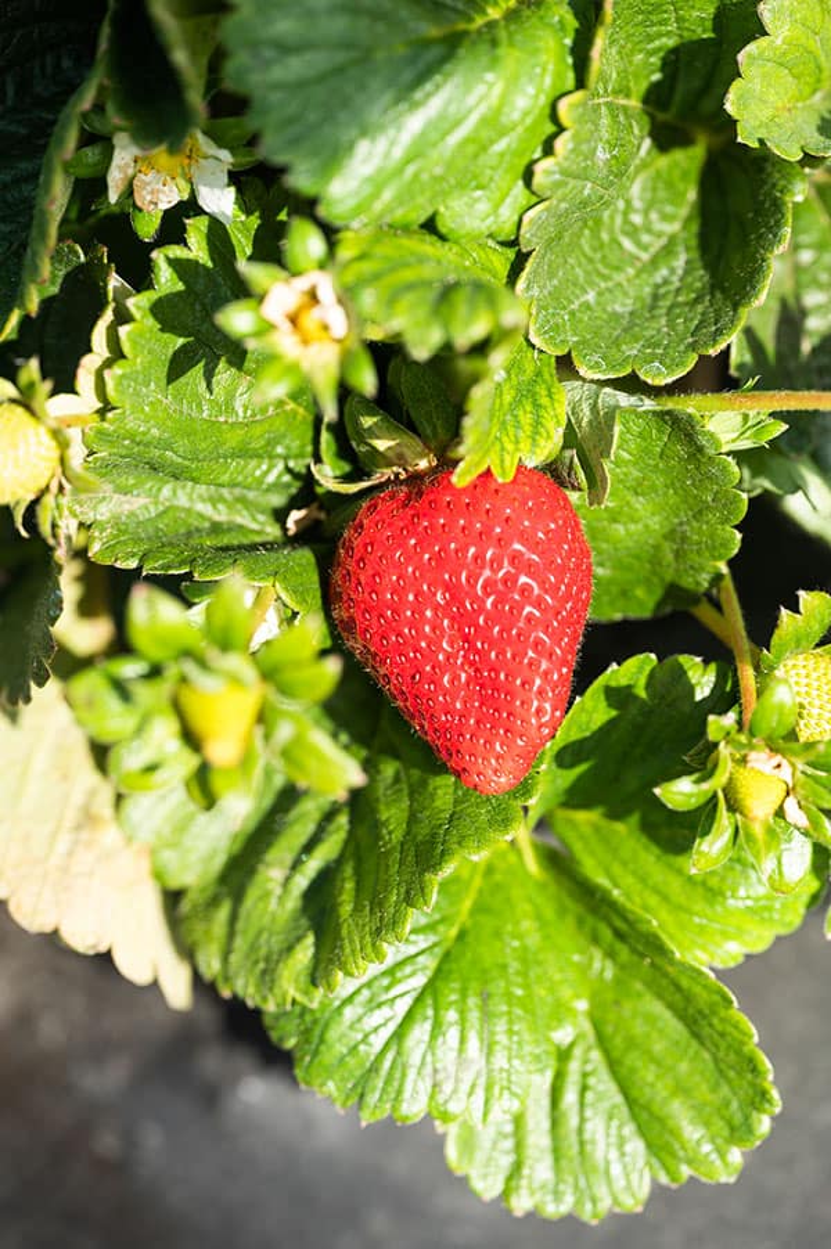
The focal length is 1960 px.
| direct distance the small green strawberry fruit at pixel (220, 719)–the ripe red strawberry at pixel (470, 612) | 6.4 cm. |
| measured distance the green leaf at pixel (546, 1050) to the spot at (378, 472) | 11.6 cm. |
| the green stem at pixel (738, 648) to the spot at (189, 315) straight line | 10.6 cm. |
| the small green strawberry fruit at pixel (220, 719) range from camera | 24.6 cm. |
| distance camera to the green leaf at pixel (546, 1050) | 36.2 cm. |
